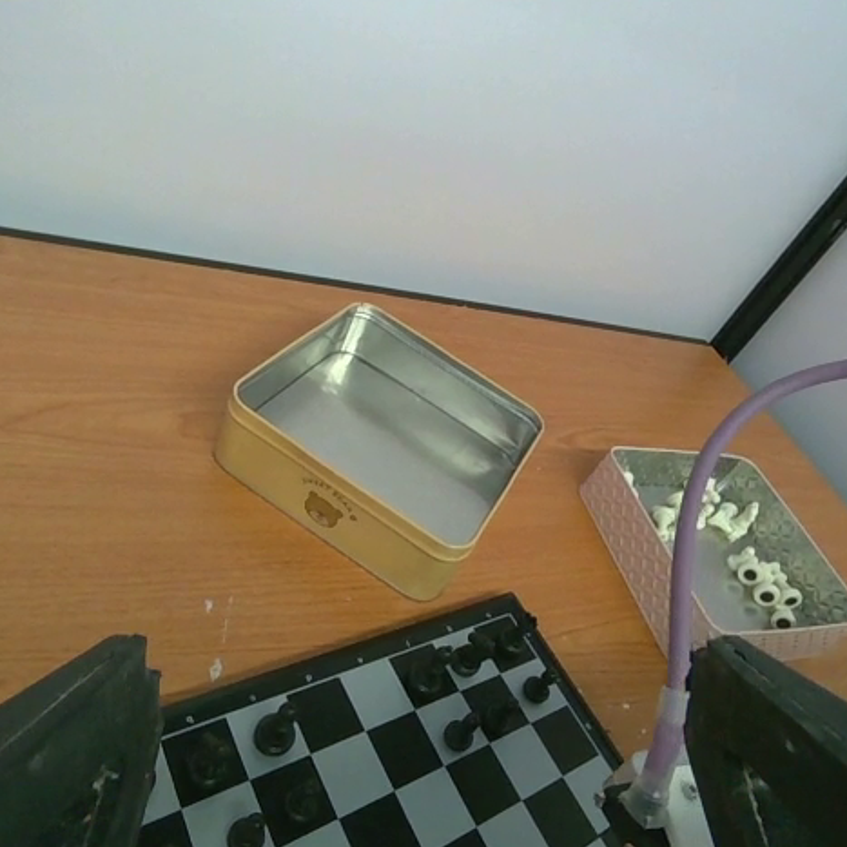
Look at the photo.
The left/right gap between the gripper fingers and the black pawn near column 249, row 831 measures 7.3 centimeters left.
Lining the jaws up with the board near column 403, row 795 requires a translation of 0.9 centimeters left and 23.6 centimeters down.
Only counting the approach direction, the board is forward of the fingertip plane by 16.4 centimeters.
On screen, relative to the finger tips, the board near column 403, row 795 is lower.
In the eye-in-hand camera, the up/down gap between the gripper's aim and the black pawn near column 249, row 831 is 21.2 centimeters down.
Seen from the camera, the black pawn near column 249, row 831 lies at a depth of 30.0 centimeters.
